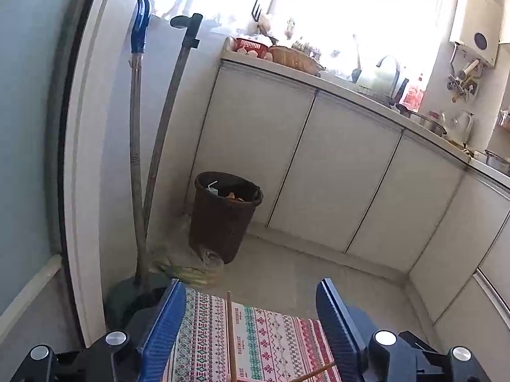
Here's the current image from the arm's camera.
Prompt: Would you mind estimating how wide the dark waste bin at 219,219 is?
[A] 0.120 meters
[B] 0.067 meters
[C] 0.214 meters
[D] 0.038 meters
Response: C

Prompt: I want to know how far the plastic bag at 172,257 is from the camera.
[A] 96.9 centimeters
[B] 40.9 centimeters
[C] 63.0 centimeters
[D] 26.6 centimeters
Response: A

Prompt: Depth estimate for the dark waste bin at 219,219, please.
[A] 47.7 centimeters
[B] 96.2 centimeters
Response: B

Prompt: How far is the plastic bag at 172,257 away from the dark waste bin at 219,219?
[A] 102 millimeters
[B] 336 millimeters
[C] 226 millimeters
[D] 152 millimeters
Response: C

